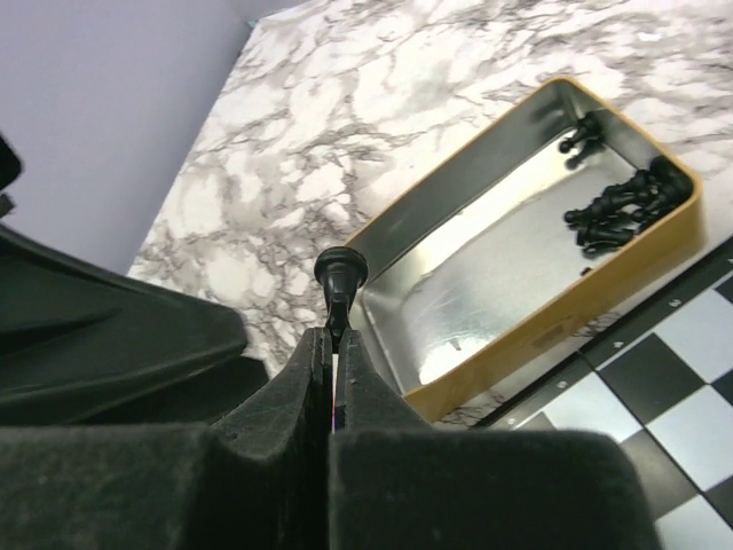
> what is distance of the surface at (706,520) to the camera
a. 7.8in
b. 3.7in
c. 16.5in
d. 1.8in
a
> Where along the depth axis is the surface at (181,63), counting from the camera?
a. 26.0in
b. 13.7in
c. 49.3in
a
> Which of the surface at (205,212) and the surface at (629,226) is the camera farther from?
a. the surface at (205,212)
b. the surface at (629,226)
a
